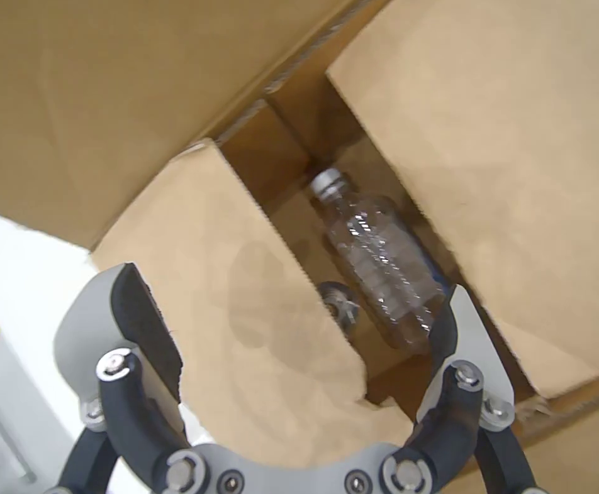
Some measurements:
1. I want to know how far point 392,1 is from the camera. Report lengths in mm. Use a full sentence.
Along the camera's viewing axis, point 392,1 is 151 mm out.
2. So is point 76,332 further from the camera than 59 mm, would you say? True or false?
True.
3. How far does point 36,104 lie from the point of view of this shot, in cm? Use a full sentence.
Point 36,104 sits 11.7 cm from the camera.
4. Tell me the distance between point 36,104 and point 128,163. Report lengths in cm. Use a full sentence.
The distance from point 36,104 to point 128,163 is 4.6 cm.
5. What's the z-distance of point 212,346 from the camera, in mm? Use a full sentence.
The z-distance from the camera to point 212,346 is 178 mm.
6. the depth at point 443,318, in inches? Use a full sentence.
Seen from the camera, point 443,318 lies at a depth of 4.2 in.
